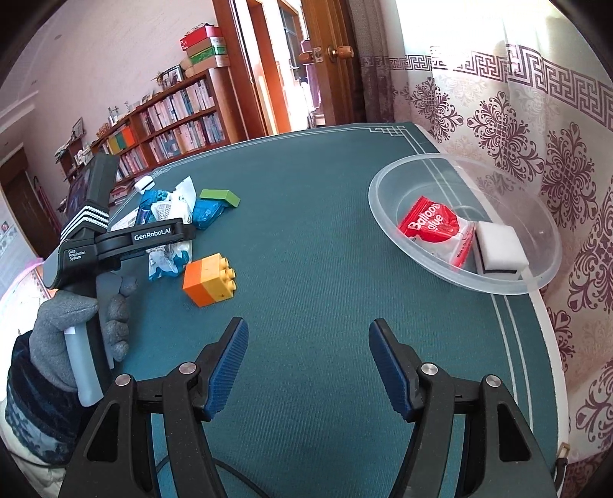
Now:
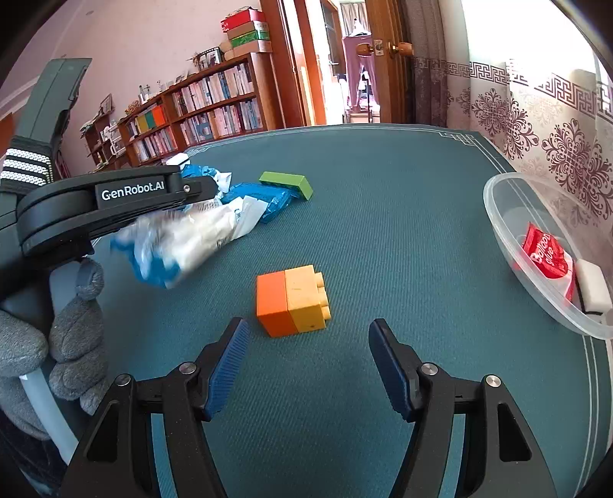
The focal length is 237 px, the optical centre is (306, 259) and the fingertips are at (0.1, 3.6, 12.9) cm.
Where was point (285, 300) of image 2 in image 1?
[199, 277]
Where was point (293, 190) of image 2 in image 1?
[222, 202]
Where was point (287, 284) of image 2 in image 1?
[202, 267]
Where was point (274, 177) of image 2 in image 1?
[208, 193]
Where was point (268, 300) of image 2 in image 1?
[190, 279]
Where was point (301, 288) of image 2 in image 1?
[208, 268]
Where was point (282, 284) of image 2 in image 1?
[199, 267]
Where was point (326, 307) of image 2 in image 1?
[229, 280]
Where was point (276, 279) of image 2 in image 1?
[196, 265]
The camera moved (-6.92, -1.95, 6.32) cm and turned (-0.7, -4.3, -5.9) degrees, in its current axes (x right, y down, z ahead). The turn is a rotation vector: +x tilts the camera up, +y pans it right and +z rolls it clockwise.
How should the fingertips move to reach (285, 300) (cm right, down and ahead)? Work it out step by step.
Match in image 1: (199, 277)
Lens distortion: too large to triangulate
Depth ≈ 13.9 cm
Right of the camera = (x - centre x) * depth / focal length = (285 - 306) * 13.9 / 237 = -1.2 cm
Down from the camera = (y - centre y) * depth / focal length = (300 - 259) * 13.9 / 237 = 2.4 cm
From the fingertips = (right, down, depth) - fingertips = (-1.2, 2.4, 13.9) - (0.1, 3.6, 12.9) = (-1.3, -1.2, 1.0) cm
Is that point where the fingertips would close? maybe
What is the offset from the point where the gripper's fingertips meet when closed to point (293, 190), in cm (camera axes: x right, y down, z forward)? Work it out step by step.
Match in image 1: (222, 202)
Lens distortion: too large to triangulate
Depth ≈ 25.2 cm
Right of the camera ≈ -1.5 cm
Down from the camera ≈ -7.6 cm
From the fingertips = (right, down, depth) - fingertips = (-1.5, -7.6, 25.2) - (0.1, 3.6, 12.9) = (-1.6, -11.2, 12.3) cm
Is that point where the fingertips would close? no
